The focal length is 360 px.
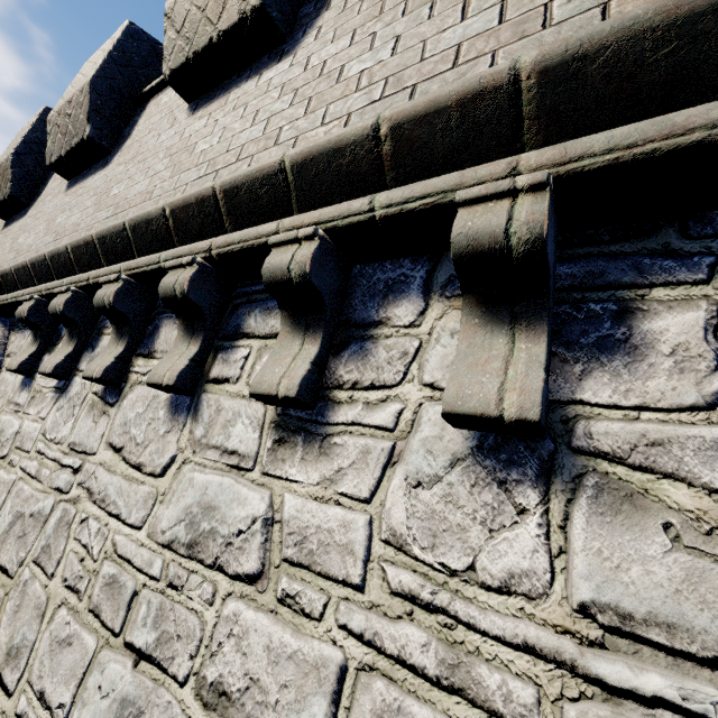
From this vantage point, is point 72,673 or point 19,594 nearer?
point 72,673

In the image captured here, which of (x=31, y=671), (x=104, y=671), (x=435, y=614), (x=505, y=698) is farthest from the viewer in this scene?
(x=31, y=671)

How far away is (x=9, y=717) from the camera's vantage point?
2.01m

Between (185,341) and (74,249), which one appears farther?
(74,249)

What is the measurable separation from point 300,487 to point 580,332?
1.30 meters

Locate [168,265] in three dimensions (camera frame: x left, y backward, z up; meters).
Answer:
(1.27, -2.40, 0.63)

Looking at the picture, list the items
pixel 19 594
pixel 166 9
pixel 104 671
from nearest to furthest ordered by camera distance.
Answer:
pixel 104 671
pixel 19 594
pixel 166 9

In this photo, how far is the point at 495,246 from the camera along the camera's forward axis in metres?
1.24

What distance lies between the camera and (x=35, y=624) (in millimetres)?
2211

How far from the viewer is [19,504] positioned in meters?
2.93

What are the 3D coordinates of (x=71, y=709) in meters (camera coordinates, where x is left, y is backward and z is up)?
(1.44, -1.80, -1.76)

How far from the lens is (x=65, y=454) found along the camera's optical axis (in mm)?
2854

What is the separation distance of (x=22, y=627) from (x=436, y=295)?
10.6 feet

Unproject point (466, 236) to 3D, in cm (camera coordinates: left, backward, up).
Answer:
(-38, -128, 44)

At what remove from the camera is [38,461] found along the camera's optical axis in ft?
10.0

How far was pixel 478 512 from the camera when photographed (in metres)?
1.22

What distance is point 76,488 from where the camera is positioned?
257cm

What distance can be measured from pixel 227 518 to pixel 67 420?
7.47ft

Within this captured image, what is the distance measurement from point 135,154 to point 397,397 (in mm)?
4210

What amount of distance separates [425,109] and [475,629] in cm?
194

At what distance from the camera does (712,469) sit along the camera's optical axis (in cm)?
97

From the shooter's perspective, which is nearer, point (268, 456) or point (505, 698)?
point (505, 698)

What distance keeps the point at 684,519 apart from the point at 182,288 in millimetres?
2518
